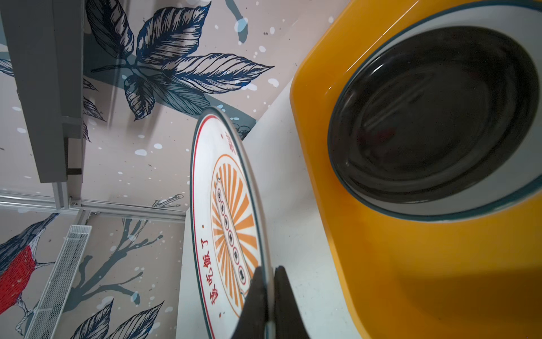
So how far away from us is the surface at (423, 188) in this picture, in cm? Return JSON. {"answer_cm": 15.3}
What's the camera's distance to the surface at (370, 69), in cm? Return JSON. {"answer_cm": 21.4}
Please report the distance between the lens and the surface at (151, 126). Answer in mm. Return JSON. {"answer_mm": 523}
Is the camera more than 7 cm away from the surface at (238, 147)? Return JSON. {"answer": true}
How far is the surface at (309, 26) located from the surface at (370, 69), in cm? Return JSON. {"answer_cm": 24.0}
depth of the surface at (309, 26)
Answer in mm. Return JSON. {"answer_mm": 385}
